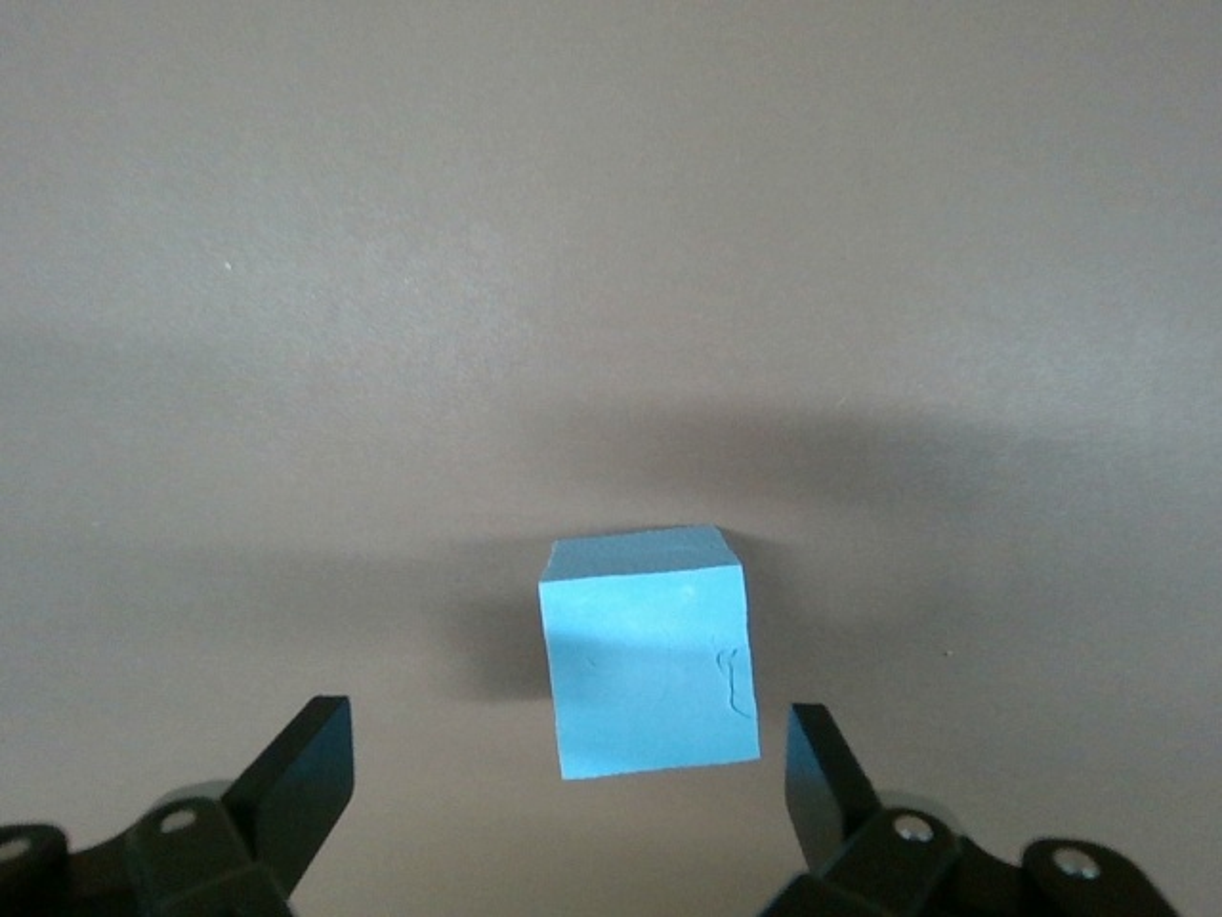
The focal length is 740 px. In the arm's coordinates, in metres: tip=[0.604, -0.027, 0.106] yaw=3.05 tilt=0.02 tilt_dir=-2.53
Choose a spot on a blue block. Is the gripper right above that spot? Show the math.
Blue block: pixel (642, 606)
Where the gripper would land: (578, 675)
Offset right in the image ≈ 0.018 m
Offset up in the image ≈ 0.020 m
Image right, in the arm's axes = (cos(yaw), sin(yaw)) = (cos(3.05), sin(3.05)) = (-0.996, 0.091)
Image up, in the arm's axes = (-sin(yaw), cos(yaw)) = (-0.091, -0.996)
Move = offset right × image right + offset up × image up = 0.018 × (-0.996, 0.091) + 0.020 × (-0.091, -0.996) = (-0.020, -0.018) m
Target = tip + move = (0.604, -0.027) + (-0.020, -0.018) = (0.584, -0.045) m
Distance to move = √((-0.020)² + (-0.018)²) = 0.027 m
Lined up (within 0.02 m)? 0.027 ≥ 0.02, so no
